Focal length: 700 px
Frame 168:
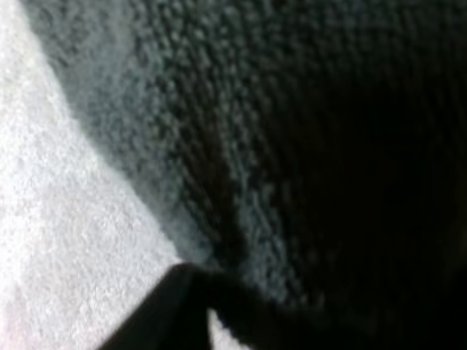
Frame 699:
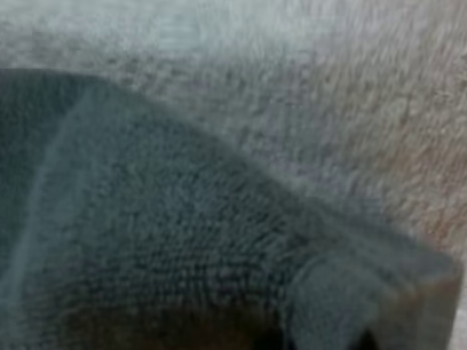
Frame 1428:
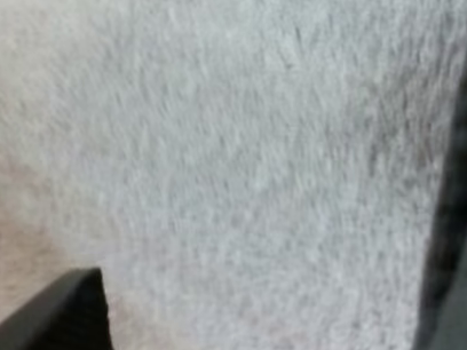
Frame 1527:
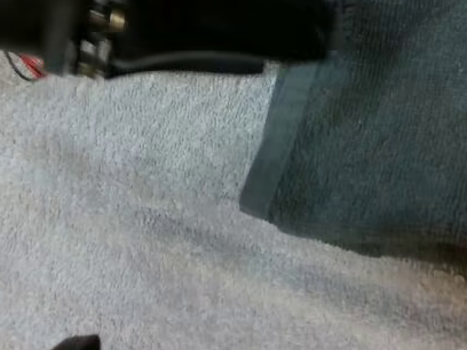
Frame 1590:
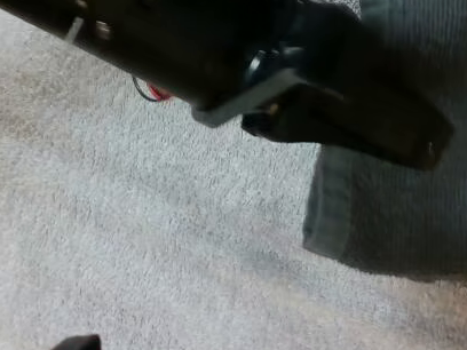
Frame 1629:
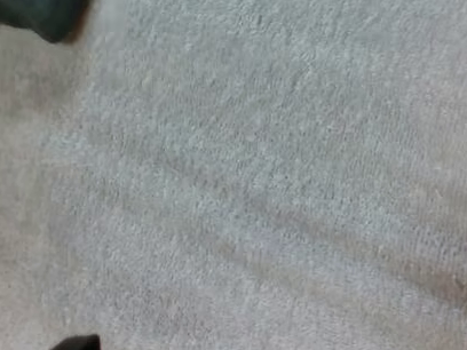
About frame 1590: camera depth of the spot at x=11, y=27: 451mm
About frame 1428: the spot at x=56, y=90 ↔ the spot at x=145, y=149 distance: 51mm
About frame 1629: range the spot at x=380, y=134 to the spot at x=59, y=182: 202mm
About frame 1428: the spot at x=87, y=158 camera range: 267mm
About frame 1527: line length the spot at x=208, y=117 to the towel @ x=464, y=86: 126mm
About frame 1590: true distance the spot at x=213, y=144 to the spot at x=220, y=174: 17mm
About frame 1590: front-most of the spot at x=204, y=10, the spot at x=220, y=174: the spot at x=204, y=10
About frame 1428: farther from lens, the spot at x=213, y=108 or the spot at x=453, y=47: the spot at x=213, y=108
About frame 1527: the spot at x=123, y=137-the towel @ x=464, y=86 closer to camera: the towel @ x=464, y=86
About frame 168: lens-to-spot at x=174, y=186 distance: 121mm
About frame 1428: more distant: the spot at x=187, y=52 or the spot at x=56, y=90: the spot at x=56, y=90
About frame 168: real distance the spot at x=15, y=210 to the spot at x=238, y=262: 265mm
